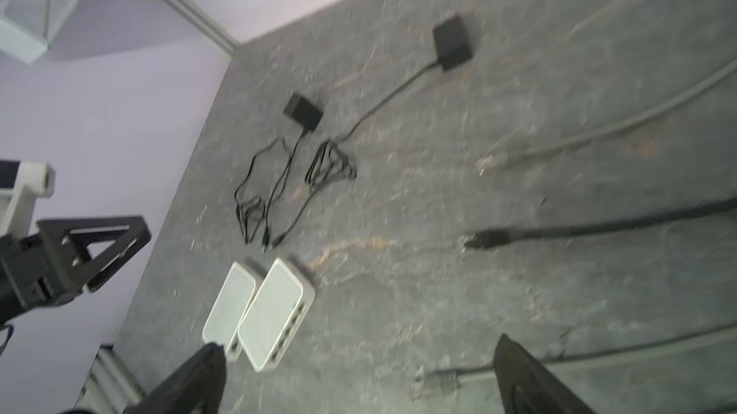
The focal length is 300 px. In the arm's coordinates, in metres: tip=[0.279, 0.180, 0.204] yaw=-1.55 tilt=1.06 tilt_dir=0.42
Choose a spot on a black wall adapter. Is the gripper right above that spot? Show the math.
Black wall adapter: at (450, 32)
Spot straight below the gripper: (497, 352)
Error right in the picture ≈ 0.016 m, ignoring height (the point only appears left of the landing spot because of the viewpoint)
Error up in the picture ≈ 0.309 m
Picture right, in the arm's axes = (cos(yaw), sin(yaw)) = (cos(-1.55), sin(-1.55)) = (0.021, -1.000)
Picture up, in the arm's axes = (-sin(yaw), cos(yaw)) = (1.000, 0.021)
Move = error right × picture right + error up × picture up = 0.016 × (0.021, -1.000) + 0.309 × (1.000, 0.021) = (0.309, -0.010) m
Goal = tip + move = (0.279, 0.180) + (0.309, -0.010) = (0.588, 0.170) m
Length of the move = √(0.309² + (-0.010)²) = 0.309 m
Lined up (within 0.02 m)? 0.309 ≥ 0.02, so no
